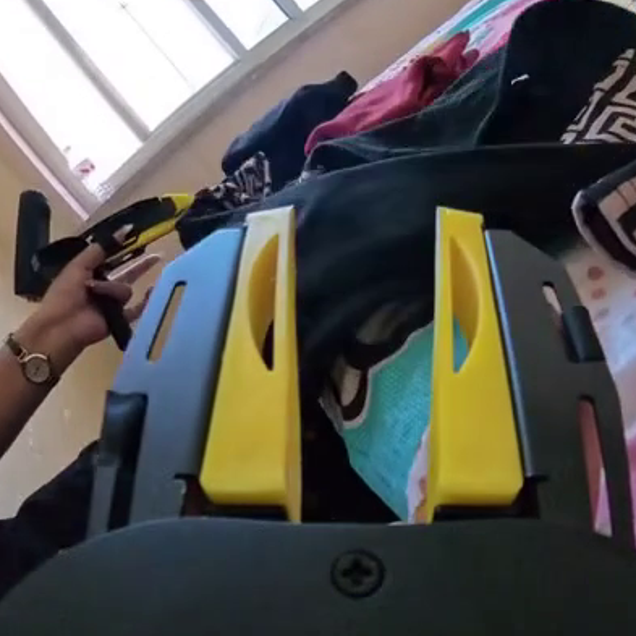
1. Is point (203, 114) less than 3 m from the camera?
yes
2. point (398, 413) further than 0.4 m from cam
no
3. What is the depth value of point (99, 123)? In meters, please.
1.4
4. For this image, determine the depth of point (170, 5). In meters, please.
1.4
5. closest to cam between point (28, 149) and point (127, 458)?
point (127, 458)
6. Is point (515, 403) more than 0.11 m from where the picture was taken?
no
